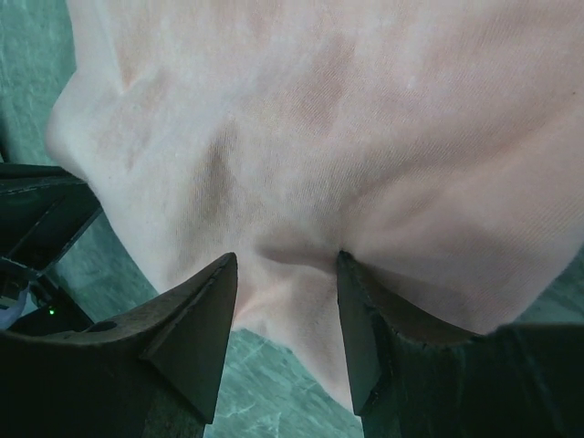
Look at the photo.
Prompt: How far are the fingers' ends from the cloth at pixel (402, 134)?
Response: Around 6.8 centimeters

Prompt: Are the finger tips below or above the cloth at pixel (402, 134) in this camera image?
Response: Below

